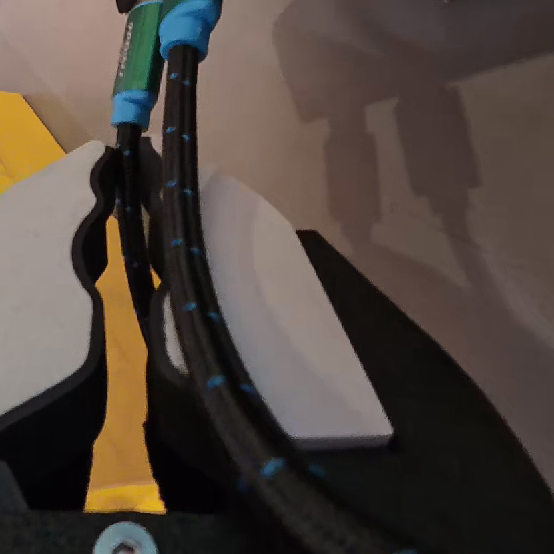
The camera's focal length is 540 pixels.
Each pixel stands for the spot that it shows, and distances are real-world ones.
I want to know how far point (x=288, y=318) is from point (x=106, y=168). 5 centimetres
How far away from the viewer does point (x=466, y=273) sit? 19 centimetres
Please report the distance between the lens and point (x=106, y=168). 11 centimetres
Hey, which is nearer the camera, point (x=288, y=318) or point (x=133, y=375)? point (x=288, y=318)
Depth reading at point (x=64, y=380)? 7 centimetres
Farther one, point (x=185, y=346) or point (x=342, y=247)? point (x=342, y=247)
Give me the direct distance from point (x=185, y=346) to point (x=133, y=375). 15 centimetres
